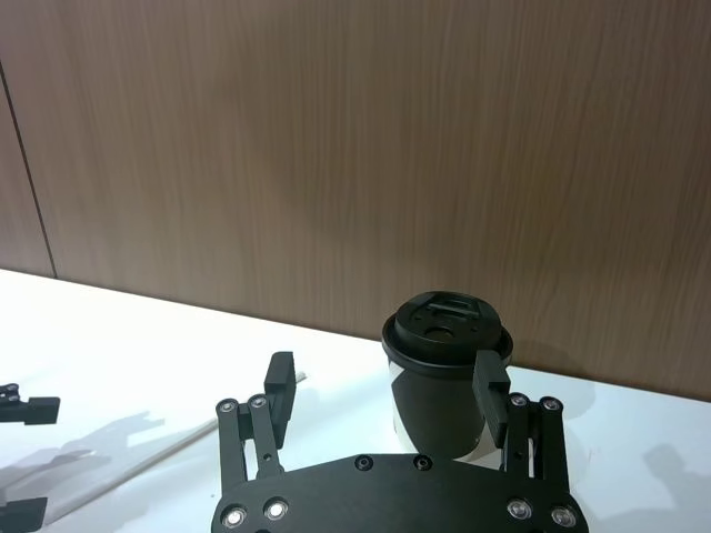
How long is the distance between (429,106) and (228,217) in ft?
0.808

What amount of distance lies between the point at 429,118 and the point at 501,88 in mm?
63

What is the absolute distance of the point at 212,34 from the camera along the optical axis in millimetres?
412

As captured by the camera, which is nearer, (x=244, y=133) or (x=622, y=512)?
(x=622, y=512)

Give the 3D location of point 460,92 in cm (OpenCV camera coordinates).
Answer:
(8.6, -14.6, 36.3)

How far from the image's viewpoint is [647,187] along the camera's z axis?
0.345 m

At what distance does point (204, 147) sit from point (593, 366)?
448 millimetres

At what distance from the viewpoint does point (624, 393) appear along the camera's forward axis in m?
0.399

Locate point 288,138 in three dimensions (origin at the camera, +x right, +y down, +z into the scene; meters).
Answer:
(-0.068, -0.126, 0.426)

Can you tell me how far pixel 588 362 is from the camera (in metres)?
0.414

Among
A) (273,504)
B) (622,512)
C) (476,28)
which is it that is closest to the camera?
(273,504)

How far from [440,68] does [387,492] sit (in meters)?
0.342

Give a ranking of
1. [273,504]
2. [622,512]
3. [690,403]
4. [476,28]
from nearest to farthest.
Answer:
[273,504] < [622,512] < [476,28] < [690,403]

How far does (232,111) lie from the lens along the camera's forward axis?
43.4cm

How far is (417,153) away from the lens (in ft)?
1.289

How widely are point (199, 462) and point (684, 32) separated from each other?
462 millimetres

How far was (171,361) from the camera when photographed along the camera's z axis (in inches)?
17.12

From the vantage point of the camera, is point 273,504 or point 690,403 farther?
point 690,403

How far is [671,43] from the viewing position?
0.308 m

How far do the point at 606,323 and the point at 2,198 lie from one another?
0.749m

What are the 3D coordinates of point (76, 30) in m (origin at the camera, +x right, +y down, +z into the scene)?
(-0.297, -0.250, 0.456)

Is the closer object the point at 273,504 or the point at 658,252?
the point at 273,504

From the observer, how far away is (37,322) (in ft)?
1.655
